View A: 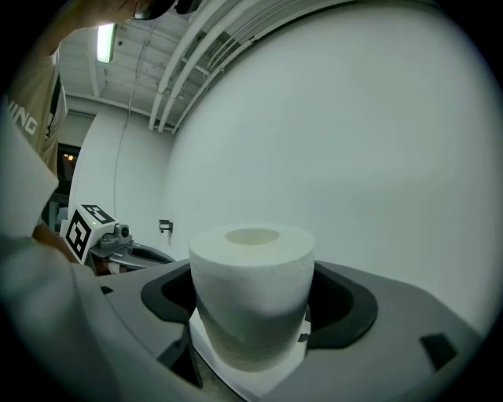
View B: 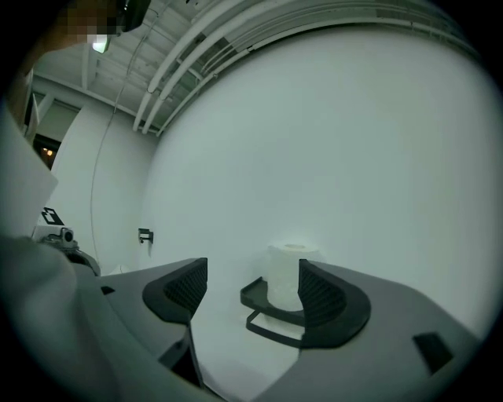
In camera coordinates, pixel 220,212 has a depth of 0.41 meters.
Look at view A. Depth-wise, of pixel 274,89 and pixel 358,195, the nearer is pixel 358,195.
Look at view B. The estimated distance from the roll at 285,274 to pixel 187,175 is 0.67 meters.
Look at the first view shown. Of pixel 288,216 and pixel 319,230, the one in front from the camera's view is pixel 319,230.
